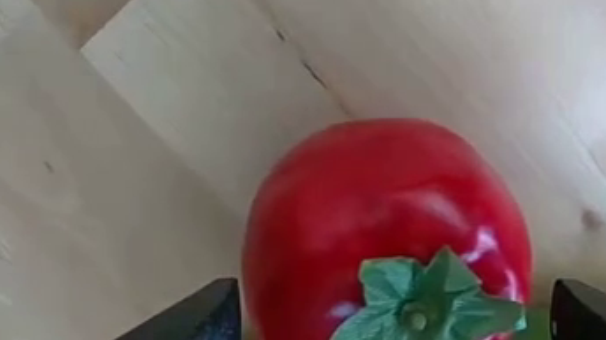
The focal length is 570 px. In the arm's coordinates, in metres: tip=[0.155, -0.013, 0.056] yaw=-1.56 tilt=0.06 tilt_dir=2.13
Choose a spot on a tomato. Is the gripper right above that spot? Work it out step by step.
Tomato: at (386, 280)
Where the gripper would land: (404, 306)
Error right in the picture: about -0.003 m
Error up in the picture: about 0.006 m
Picture right, in the arm's axes = (cos(yaw), sin(yaw)) = (cos(-1.56), sin(-1.56)) = (0.011, -1.000)
Picture up, in the arm's axes = (-sin(yaw), cos(yaw)) = (1.000, 0.011)
Move = error right * picture right + error up * picture up = -0.003 * (0.011, -1.000) + 0.006 * (1.000, 0.011) = (0.006, 0.003) m
Target = tip + move = (0.155, -0.013) + (0.006, 0.003) = (0.161, -0.010) m
Length of the move = sqrt(0.006^2 + 0.003^2) = 0.007 m
Lined up (within 0.02 m)? 0.007 < 0.02, so yes
